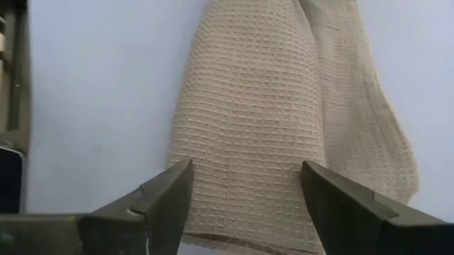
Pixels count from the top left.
| remaining TCP advance to the cloth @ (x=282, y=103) (millimetres) | 24 |
| side shift to align with the cloth (millimetres; count left as positive) | -20 |
